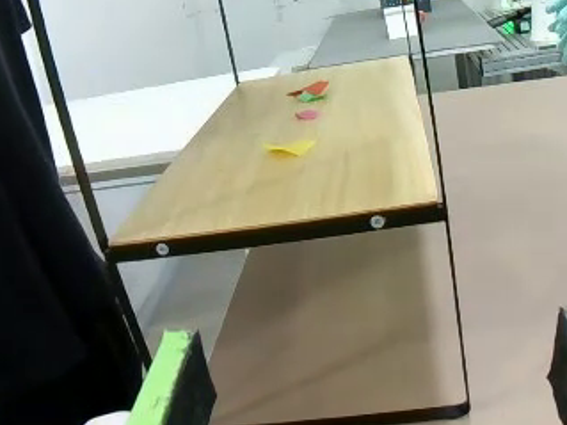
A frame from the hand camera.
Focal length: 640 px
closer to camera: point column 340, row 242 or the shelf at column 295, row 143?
the shelf at column 295, row 143

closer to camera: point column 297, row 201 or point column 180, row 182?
point column 297, row 201

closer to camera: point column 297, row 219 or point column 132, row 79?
point column 297, row 219

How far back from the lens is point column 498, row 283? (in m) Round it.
roughly 0.54 m

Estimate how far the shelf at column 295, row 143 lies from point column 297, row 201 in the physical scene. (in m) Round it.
roughly 0.11 m

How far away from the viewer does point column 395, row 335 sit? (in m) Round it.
roughly 0.51 m

